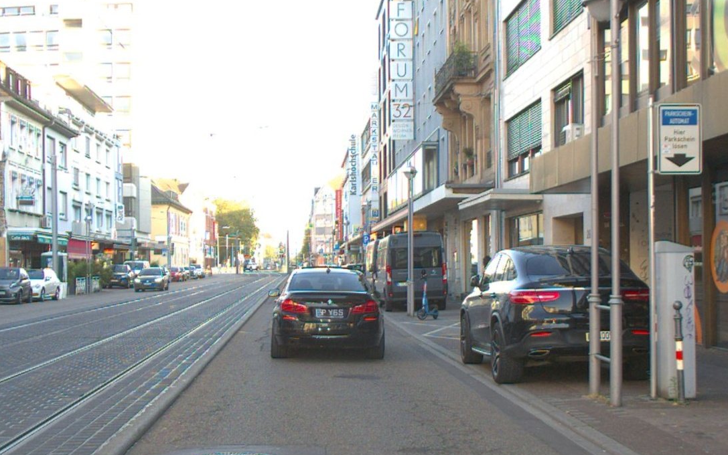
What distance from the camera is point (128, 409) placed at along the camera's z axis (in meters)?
11.1

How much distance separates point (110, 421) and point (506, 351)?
17.8 ft

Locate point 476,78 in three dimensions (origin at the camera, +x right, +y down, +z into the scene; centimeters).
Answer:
(410, -518, 3975)

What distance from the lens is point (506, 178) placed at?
118 feet

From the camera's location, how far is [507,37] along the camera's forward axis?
3608 cm

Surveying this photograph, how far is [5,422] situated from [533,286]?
6.55m

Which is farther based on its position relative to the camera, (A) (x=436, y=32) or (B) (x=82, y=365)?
(A) (x=436, y=32)

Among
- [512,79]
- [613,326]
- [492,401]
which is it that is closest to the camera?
[492,401]

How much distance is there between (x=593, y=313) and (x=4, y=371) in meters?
8.25

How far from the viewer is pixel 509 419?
1112cm

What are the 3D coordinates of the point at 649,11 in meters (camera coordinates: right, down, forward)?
(5.57, -4.02, 21.41)

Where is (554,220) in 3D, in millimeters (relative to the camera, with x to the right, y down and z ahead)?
(5166, -185, 29506)

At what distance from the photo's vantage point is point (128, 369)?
50.7 feet

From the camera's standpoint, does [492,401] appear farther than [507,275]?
No

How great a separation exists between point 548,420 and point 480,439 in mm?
1443

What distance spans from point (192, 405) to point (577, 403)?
4.31 meters

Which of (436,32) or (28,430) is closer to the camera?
(28,430)

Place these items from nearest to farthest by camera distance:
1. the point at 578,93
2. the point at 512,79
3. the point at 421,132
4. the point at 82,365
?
1. the point at 82,365
2. the point at 578,93
3. the point at 512,79
4. the point at 421,132

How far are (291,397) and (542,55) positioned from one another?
19852 mm

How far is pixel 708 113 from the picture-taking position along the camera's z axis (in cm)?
1420

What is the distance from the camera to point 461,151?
4509 cm

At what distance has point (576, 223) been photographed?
2966cm

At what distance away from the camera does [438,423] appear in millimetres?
10830
